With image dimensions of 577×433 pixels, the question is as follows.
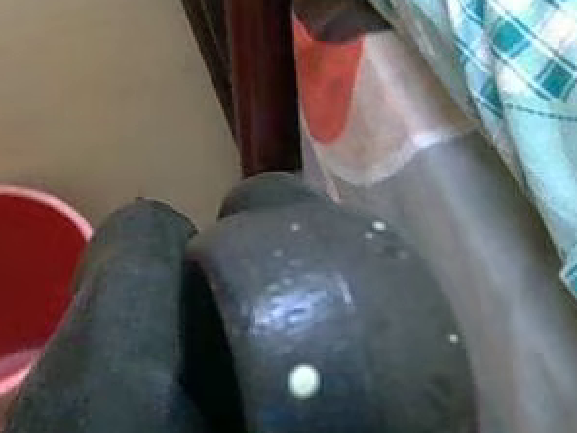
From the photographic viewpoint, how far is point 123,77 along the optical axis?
730 millimetres

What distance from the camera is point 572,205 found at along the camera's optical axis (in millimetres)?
280

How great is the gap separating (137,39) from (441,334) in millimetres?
670

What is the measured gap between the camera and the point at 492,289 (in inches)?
14.12

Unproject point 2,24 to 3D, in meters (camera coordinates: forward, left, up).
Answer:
(0.658, 0.248, 0.168)

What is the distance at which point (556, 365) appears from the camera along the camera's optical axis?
329 mm

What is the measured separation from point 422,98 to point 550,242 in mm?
108

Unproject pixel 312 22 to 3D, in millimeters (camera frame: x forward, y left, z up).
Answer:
(509, -15, 124)

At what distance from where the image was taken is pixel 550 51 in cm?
30.0

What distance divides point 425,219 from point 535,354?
0.10 meters

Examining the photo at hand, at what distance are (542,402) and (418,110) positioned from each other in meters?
0.16

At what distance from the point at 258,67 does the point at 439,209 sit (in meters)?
0.27

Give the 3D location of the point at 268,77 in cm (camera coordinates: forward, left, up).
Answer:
(62.5, 1.7, 11.0)

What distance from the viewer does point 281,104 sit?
2.119 feet

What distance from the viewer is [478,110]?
0.33 m

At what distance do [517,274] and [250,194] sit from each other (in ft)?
0.93

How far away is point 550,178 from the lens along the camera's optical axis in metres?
0.29

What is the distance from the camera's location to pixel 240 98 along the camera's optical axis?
2.158ft
